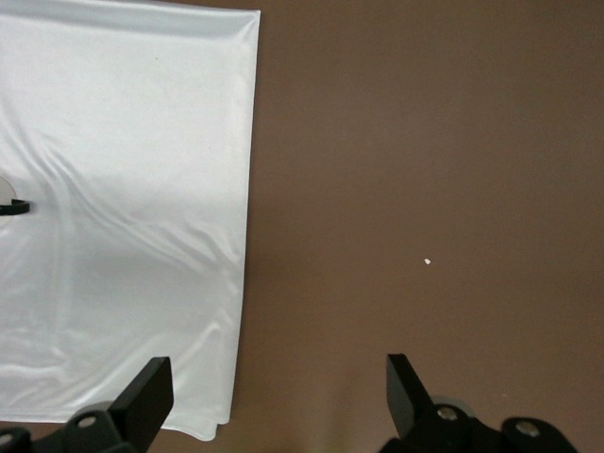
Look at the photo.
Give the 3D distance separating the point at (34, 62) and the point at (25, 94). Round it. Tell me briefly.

Close to 2 inches.

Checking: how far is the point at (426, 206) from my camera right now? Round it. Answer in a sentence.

The camera is 23 inches from the point at (426, 206).

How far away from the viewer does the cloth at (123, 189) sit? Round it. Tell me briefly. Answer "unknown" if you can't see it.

Around 22 inches.

